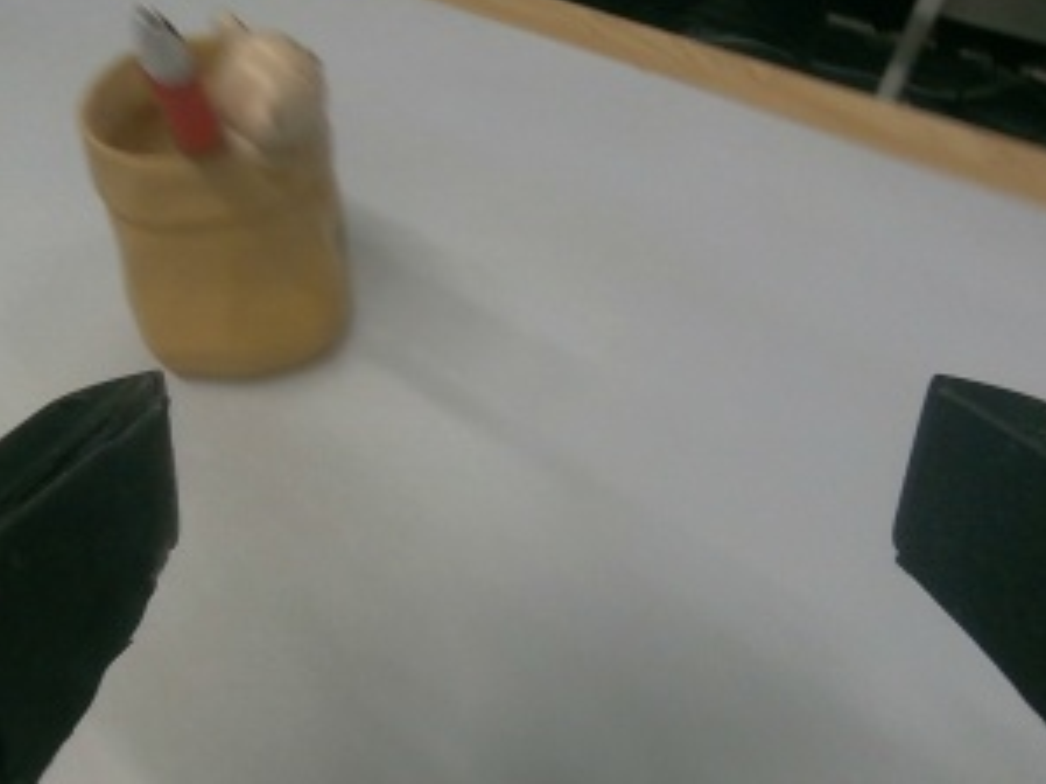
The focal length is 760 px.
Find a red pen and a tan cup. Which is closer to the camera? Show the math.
Red pen: at (166, 57), depth ≈ 15.4 cm
Tan cup: at (225, 215), depth ≈ 20.1 cm
Comparison: 15.4 < 20.1
Closer: red pen
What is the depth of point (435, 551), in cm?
20.6
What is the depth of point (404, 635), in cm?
19.0
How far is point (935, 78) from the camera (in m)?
1.746
